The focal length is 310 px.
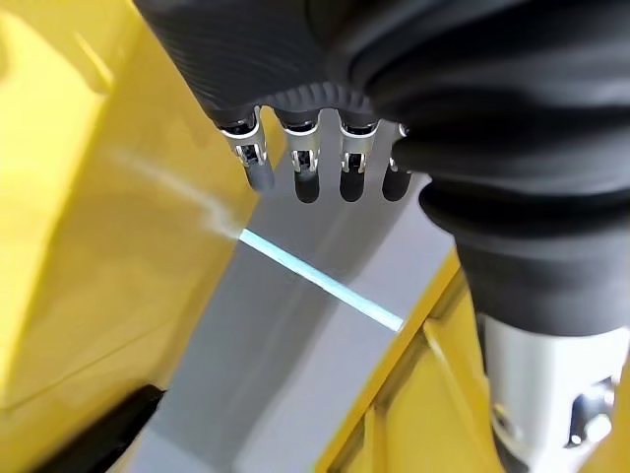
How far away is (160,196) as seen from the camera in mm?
215

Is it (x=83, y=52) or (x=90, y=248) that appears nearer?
(x=83, y=52)

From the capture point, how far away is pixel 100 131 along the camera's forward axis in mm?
150

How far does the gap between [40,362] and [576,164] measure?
0.26 metres

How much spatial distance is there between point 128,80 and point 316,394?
737 millimetres

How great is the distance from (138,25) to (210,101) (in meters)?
0.09

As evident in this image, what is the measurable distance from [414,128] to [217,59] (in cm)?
5.4

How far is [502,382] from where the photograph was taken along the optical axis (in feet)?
0.22

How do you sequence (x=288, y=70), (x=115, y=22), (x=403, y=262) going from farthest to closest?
(x=403, y=262) > (x=115, y=22) > (x=288, y=70)

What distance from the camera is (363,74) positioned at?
6.0 cm

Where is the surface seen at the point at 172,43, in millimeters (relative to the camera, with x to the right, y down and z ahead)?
(-37, -52, 76)

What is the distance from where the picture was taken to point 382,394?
1.449 feet

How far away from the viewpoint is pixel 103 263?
195 mm

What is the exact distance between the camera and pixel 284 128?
14.0 cm

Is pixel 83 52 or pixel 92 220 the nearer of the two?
pixel 83 52

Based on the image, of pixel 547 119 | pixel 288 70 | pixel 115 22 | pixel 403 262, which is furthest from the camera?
pixel 403 262

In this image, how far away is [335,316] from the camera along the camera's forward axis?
0.72m

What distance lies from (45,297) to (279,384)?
2.141ft

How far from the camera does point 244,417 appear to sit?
763 mm

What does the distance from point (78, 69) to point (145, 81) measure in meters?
0.03

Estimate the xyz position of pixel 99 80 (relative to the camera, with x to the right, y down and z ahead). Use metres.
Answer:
(-0.101, -0.079, 0.141)

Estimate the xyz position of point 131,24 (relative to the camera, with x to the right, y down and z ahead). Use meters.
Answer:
(-0.084, -0.102, 0.136)
